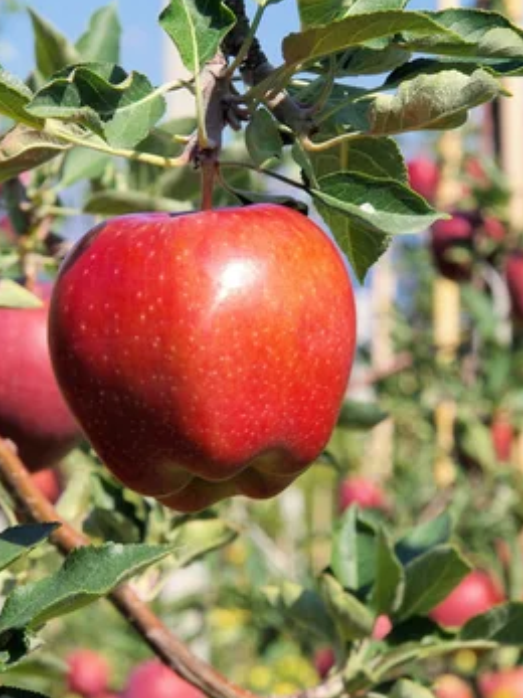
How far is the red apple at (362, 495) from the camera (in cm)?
270.1
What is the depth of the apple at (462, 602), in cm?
209.8
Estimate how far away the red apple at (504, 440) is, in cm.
253.3
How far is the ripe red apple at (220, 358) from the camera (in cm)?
59.4
